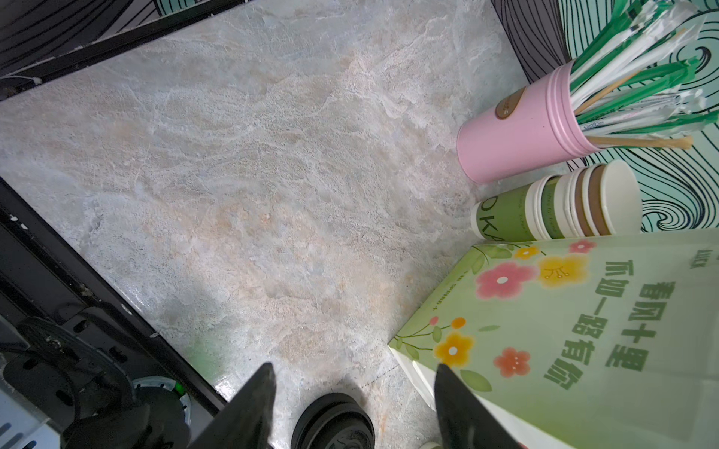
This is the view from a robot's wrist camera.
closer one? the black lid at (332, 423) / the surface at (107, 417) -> The surface at (107, 417).
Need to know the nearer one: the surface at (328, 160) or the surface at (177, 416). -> The surface at (177, 416).
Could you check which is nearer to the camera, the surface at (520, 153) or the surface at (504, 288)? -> The surface at (504, 288).
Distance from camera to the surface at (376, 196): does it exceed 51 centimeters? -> No.
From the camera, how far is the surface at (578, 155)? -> 30.1 centimeters.
